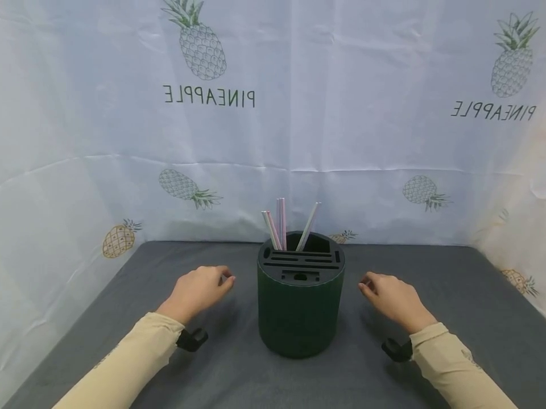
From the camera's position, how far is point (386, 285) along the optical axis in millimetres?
452

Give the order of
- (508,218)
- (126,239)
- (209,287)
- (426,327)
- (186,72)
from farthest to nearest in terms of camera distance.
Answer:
(126,239)
(508,218)
(186,72)
(209,287)
(426,327)

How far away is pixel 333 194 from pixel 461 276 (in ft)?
1.381

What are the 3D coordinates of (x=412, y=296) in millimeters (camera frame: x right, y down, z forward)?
(242, 178, 431)

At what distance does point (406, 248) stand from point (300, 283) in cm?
54.0

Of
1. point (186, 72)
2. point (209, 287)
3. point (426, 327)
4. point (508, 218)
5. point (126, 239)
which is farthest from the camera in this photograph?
point (126, 239)

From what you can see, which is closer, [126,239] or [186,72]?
[186,72]

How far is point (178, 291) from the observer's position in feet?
1.475

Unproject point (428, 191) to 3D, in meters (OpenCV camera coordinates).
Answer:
(0.415, -0.039, 0.659)

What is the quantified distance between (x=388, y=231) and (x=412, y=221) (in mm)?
77

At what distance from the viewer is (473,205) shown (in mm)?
661

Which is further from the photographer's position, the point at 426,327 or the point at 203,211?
the point at 203,211

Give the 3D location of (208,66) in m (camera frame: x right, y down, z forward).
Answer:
(-0.122, -0.295, 0.519)

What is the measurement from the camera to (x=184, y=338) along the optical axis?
1.406 ft

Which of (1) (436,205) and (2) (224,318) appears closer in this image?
(2) (224,318)

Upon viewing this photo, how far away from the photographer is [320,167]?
0.590m

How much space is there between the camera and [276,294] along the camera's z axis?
1.509ft

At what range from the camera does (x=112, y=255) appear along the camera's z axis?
0.795m

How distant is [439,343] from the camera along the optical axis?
359mm

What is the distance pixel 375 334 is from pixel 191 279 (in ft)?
1.265

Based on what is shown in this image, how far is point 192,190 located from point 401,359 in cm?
58.1

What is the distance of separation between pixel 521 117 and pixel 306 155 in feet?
1.601

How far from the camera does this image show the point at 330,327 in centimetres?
48.5
